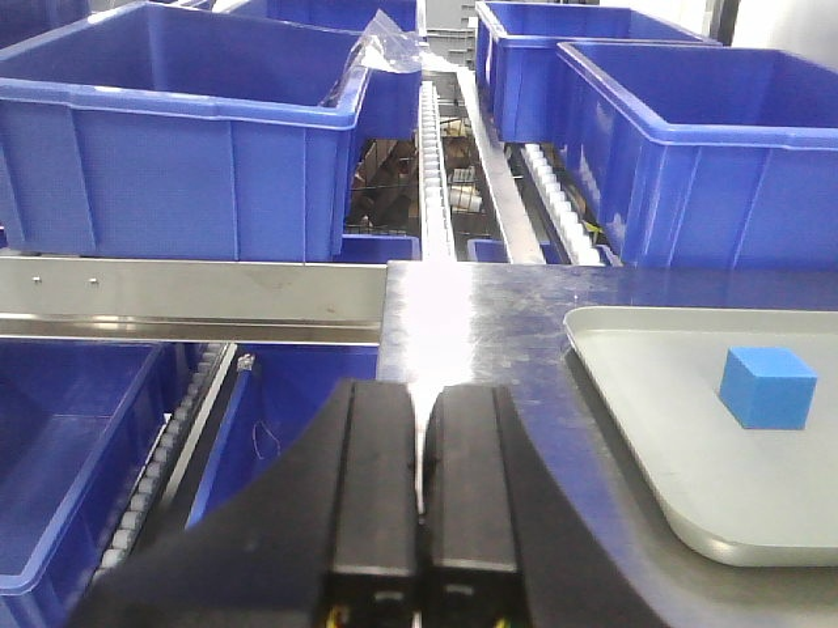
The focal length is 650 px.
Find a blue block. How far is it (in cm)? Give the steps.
Pixel: (766, 391)
Endpoints: (768, 347), (768, 428)
Apparent size = 428 - 347 = 81 px
Actual size ≈ 4.8 cm
Distance = focal length × actual size / apparent size = 650 × 4.8 / 81 = 38.5 cm
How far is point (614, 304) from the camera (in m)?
0.549
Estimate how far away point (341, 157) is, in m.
0.596
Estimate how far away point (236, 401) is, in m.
1.065
